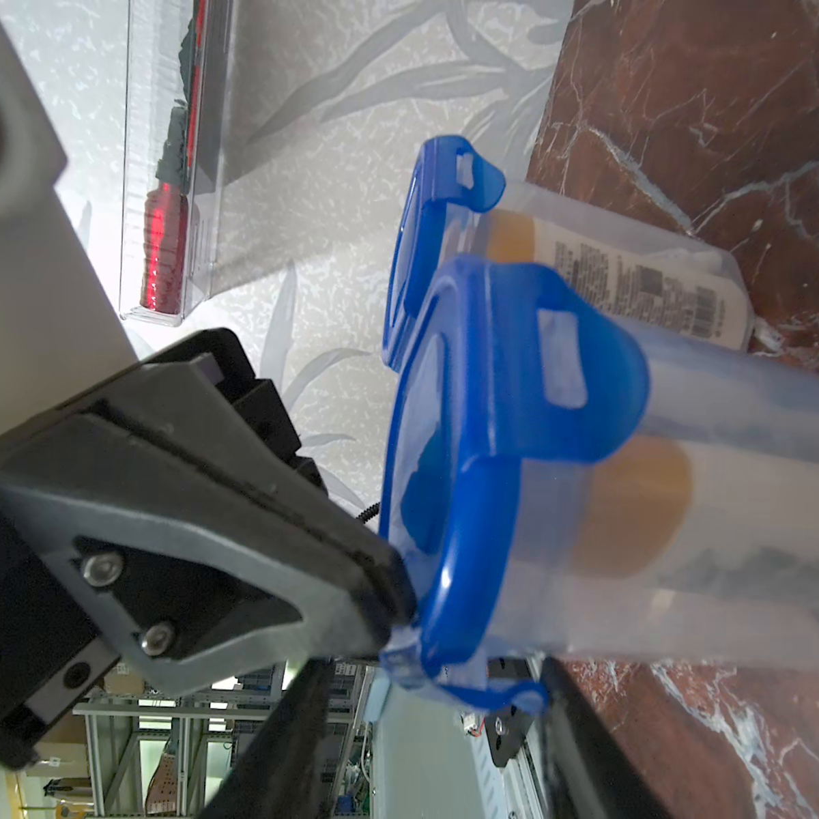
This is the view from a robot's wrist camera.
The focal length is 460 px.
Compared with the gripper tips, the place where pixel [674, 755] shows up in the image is lower.
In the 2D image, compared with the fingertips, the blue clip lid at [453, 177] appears higher.
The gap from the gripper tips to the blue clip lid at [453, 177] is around 0.141 meters.
